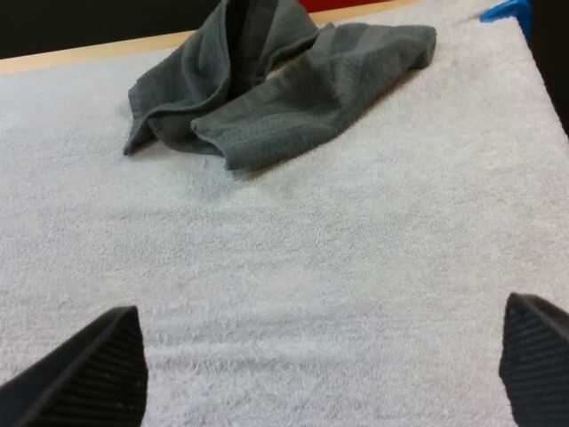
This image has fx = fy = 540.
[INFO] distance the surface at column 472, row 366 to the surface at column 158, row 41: 57.5cm
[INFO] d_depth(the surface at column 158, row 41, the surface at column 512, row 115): 22.4cm
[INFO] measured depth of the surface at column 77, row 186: 53.4cm
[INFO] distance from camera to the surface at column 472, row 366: 33.4cm
